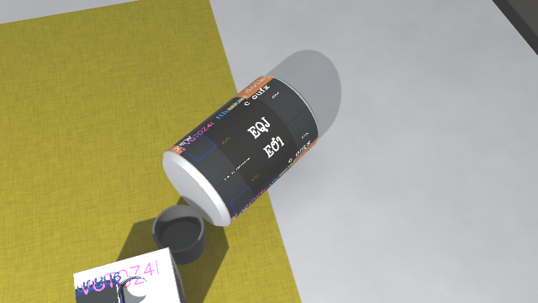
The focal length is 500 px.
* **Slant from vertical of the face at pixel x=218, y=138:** 88 deg
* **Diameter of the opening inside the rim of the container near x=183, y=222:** 1.4 inches
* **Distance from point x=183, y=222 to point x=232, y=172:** 2.9 inches
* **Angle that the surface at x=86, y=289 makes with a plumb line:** 90 deg
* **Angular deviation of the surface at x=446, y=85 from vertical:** 90 deg
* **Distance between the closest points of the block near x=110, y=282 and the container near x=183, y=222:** 0.3 inches
